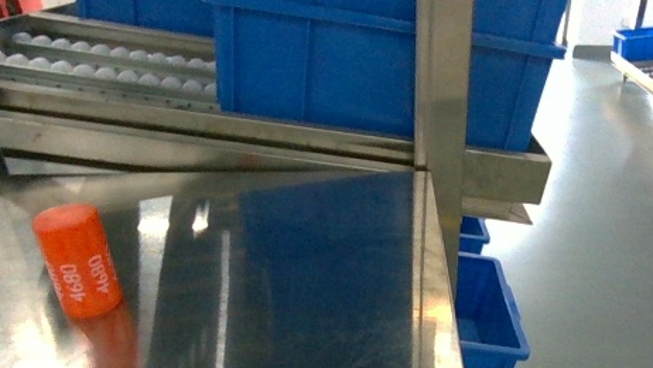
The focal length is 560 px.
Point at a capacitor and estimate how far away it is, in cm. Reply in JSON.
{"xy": [77, 262], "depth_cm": 43.8}
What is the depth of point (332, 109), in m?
0.80
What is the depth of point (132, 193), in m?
0.68
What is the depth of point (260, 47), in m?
0.76
